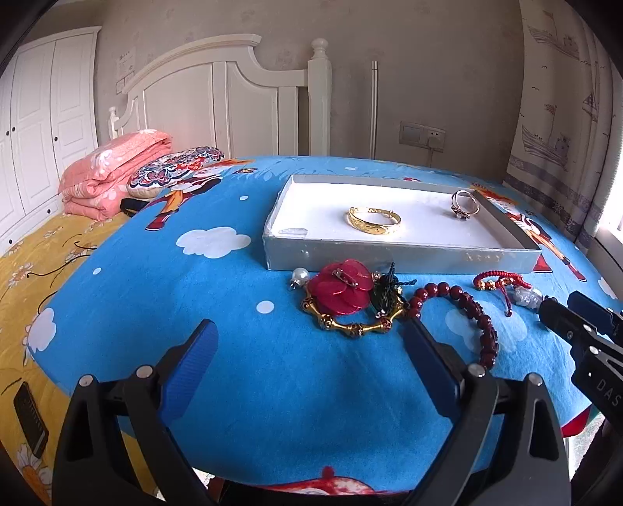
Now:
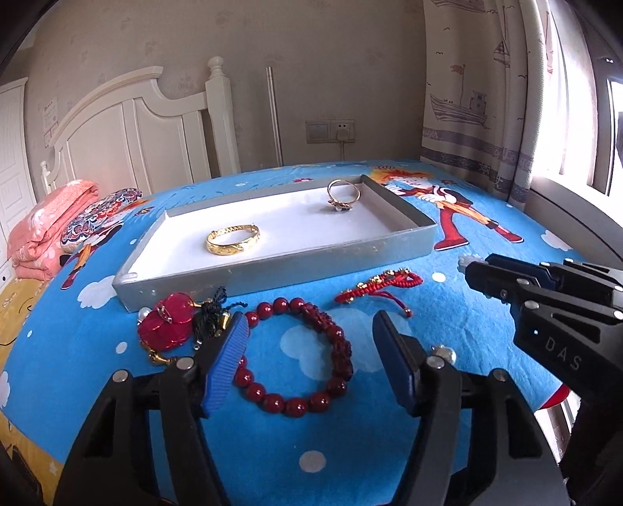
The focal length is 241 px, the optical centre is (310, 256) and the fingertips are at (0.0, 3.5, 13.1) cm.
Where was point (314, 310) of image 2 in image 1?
[470, 298]
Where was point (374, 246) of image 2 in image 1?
[495, 256]
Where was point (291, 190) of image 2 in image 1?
[415, 188]
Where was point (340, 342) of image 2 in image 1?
[490, 328]
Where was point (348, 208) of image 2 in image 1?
[467, 217]
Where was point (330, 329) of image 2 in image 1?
[483, 316]
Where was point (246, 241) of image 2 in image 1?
[391, 225]
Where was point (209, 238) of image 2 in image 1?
[352, 213]
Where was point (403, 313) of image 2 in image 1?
[506, 314]
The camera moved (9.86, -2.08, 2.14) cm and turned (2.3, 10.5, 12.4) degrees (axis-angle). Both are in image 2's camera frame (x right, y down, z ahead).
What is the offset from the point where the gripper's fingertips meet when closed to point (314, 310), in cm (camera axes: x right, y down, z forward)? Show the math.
Same point in image 1: (470, 298)
Lens distortion: too large to triangulate
Depth ≈ 15.6 cm
Right of the camera = (x − centre x) × depth ÷ focal length = (314 − 310) × 15.6 ÷ 241 = 0.3 cm
Down from the camera = (y − centre y) × depth ÷ focal length = (310 − 256) × 15.6 ÷ 241 = 3.5 cm
Offset = (right, down, depth) − fingertips = (0.3, 3.5, 15.6) − (0.0, 3.5, 13.1) = (0.3, 0.0, 2.5) cm
Between the fingers? no
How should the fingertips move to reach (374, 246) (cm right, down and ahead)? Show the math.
Same point in image 1: (495, 256)
Lens distortion: too large to triangulate
Depth ≈ 18.8 cm
Right of the camera = (x − centre x) × depth ÷ focal length = (374 − 310) × 18.8 ÷ 241 = 5.0 cm
Down from the camera = (y − centre y) × depth ÷ focal length = (246 − 256) × 18.8 ÷ 241 = -0.8 cm
Offset = (right, down, depth) − fingertips = (5.0, -0.8, 18.8) − (0.0, 3.5, 13.1) = (5.0, -4.3, 5.7) cm
Between the fingers? no
